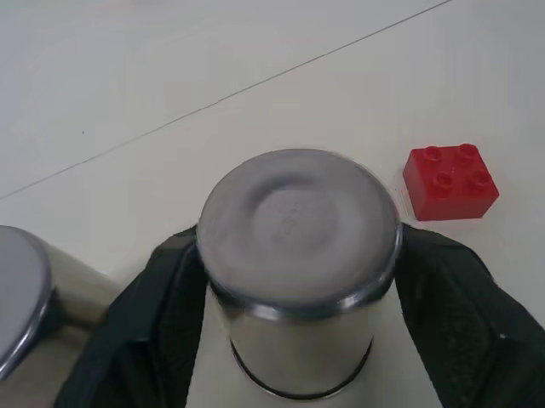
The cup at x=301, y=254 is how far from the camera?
7.3 centimetres
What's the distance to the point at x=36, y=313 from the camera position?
7.7 centimetres
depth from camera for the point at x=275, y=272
7.1 centimetres
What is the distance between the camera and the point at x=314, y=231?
7.6 centimetres
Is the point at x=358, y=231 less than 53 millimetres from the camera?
no
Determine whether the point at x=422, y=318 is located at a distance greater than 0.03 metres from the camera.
yes
